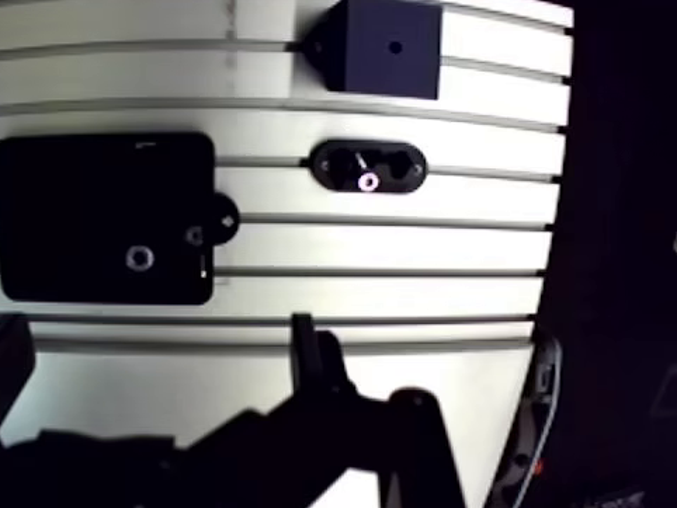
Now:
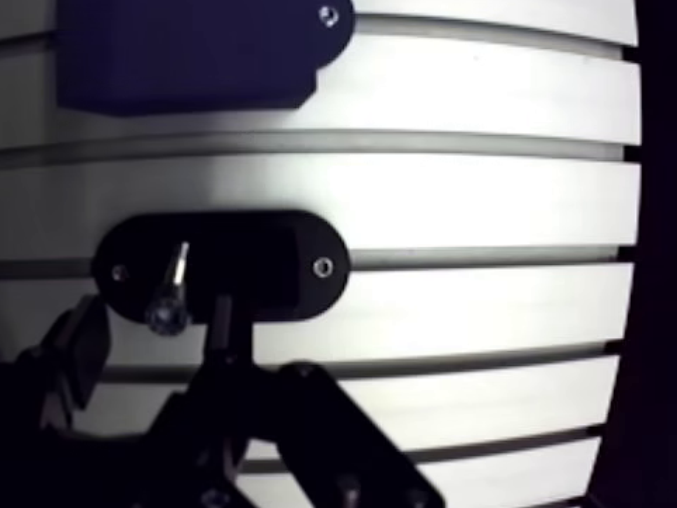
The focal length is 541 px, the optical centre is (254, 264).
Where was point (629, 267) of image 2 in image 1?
[557, 186]
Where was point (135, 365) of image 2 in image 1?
[318, 215]
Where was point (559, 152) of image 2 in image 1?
[525, 126]
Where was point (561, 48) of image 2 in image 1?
[531, 76]
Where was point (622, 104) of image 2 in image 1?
[559, 105]
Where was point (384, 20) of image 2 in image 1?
[450, 59]
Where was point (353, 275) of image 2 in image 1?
[428, 175]
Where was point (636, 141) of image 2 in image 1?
[565, 123]
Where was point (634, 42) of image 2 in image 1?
[568, 74]
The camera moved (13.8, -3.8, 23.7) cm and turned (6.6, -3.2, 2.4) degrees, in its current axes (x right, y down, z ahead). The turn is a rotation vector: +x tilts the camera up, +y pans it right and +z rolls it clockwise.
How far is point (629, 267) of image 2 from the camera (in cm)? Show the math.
Same point in image 1: (557, 186)
Lens distortion: too large to triangulate
Depth by eye ~ 22.3 cm
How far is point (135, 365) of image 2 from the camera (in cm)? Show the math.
Same point in image 1: (318, 215)
Lens distortion: small
Corrected for the turn = (318, 215) rotated by (-6.6, 3.2, -2.4) degrees = (348, 274)
Shift in x = 348 - 135 = 213 px
Pixels from centre = 348 - 254 = 94 px
Depth = (focal length * move right - pixels from centre * move ahead) / shift = (541 * 13.8 - 94 * 23.7) / 213 = (7465.8 - 2227.8) / 213 = 5238 / 213 = 24.6 cm
